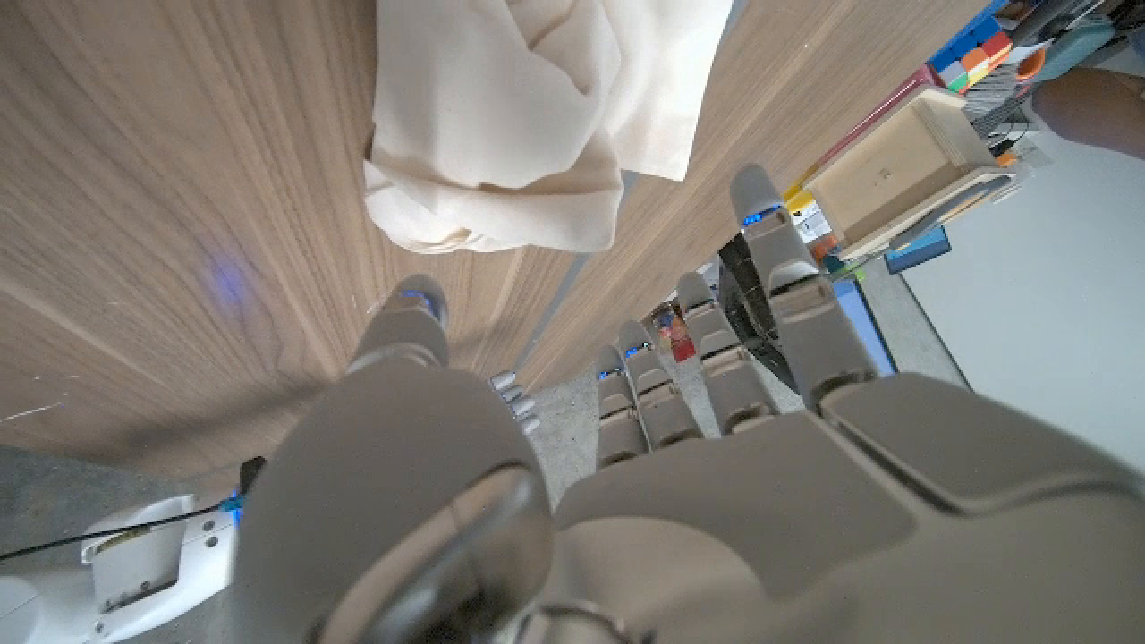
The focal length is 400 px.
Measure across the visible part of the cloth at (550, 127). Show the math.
Actual size ≈ 17.7 cm
Endpoints: (374, 127), (696, 127)
Apparent size = 696 - 374 = 322 px
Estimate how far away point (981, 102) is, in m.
0.524
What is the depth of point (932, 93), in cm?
42.8
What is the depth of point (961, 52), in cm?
44.8
